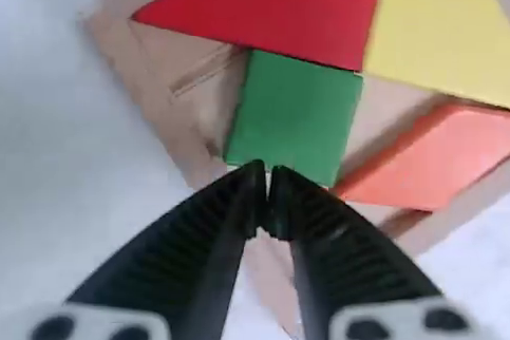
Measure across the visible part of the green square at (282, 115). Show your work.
Actual size ≈ 3.5 cm
Opposite edges: (239, 106), (349, 131)
Apparent size = sqrt((349 - 239)^2 + (131 - 106)^2) = 113 px
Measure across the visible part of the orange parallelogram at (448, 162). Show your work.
Actual size ≈ 2.8 cm
Opposite edges: (416, 119), (466, 187)
Apparent size = sqrt((466 - 416)^2 + (187 - 119)^2) = 84 px
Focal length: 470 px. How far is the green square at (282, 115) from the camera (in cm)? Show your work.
Depth = focal length * actual size / apparent size = 470 * 3.5 / 113 = 14.6 cm
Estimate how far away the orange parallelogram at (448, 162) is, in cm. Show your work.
Depth = focal length * actual size / apparent size = 470 * 2.8 / 84 = 15.7 cm
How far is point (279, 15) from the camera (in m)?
0.141
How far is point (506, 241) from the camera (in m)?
0.171
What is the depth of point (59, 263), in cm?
14.7
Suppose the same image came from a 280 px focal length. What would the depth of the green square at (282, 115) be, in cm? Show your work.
Depth = focal length * actual size / apparent size = 280 * 3.5 / 113 = 8.7 cm
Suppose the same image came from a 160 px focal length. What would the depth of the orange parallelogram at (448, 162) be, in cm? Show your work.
Depth = focal length * actual size / apparent size = 160 * 2.8 / 84 = 5.3 cm
